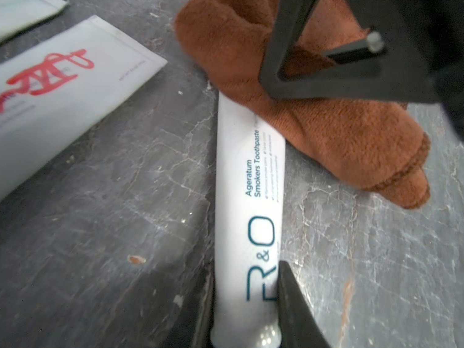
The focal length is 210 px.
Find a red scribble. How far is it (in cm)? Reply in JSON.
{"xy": [40, 72], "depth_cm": 10.3}
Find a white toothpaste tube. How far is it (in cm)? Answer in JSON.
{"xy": [251, 145], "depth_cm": 11.0}
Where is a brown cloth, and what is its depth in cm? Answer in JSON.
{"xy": [362, 137], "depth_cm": 10.3}
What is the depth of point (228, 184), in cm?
10.2
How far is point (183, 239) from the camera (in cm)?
9.9
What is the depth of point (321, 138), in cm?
11.2
